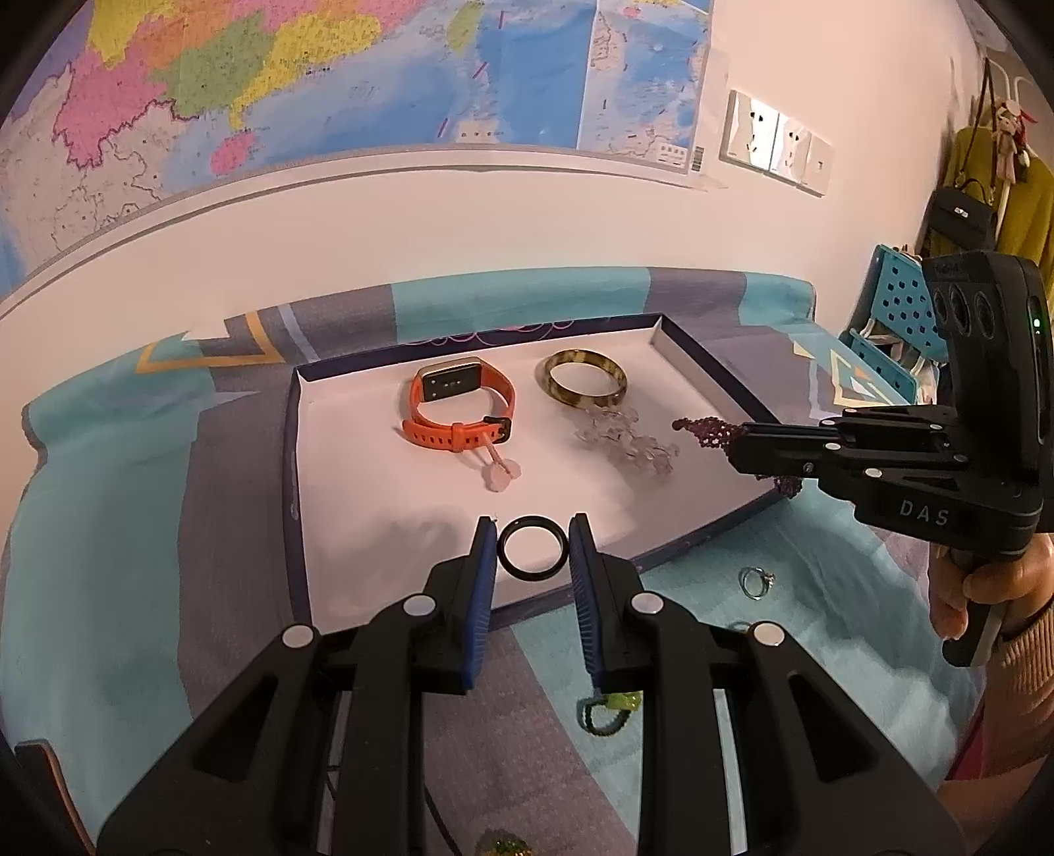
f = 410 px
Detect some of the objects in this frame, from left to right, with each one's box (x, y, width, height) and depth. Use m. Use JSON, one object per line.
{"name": "white shallow box", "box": [296, 325, 475, 308], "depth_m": 0.199}
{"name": "orange smart watch", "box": [402, 357, 113, 95], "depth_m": 0.253}
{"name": "green brown bangle", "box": [543, 349, 85, 60], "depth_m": 0.275}
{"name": "green hair tie", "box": [576, 691, 67, 46], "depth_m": 0.135}
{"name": "white wall socket", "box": [722, 90, 57, 81], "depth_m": 0.309}
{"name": "white wall socket", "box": [769, 115, 43, 69], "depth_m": 0.332}
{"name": "white wall socket", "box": [800, 134, 35, 62], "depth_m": 0.385}

